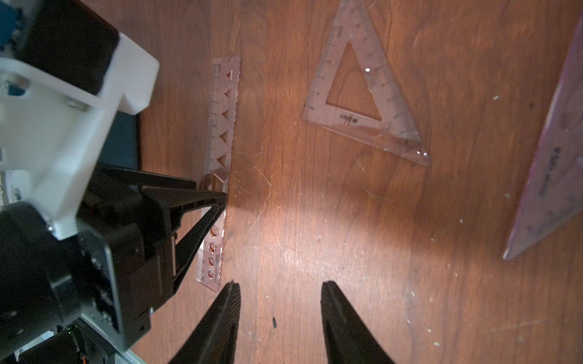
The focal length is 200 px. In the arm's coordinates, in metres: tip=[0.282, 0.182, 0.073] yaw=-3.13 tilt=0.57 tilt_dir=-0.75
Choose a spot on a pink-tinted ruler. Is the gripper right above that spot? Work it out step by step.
Pink-tinted ruler: pixel (225, 66)
Where the gripper would land: (321, 246)
Gap right in the image ≈ -0.086 m
Gap up in the image ≈ 0.135 m
Image right, in the arm's axes = (cos(yaw), sin(yaw)) = (cos(-3.13), sin(-3.13)) = (-1.000, -0.012)
Image up, in the arm's axes = (-sin(yaw), cos(yaw)) = (0.012, -1.000)
Move = gap right × image right + gap up × image up = -0.086 × (-1.000, -0.012) + 0.135 × (0.012, -1.000) = (0.088, -0.134) m
Target = tip + move = (0.282, 0.182) + (0.088, -0.134) = (0.370, 0.048) m
Length of the move = √(0.088² + (-0.134)²) = 0.160 m
Lined up (within 0.02 m)? 0.160 ≥ 0.02, so no
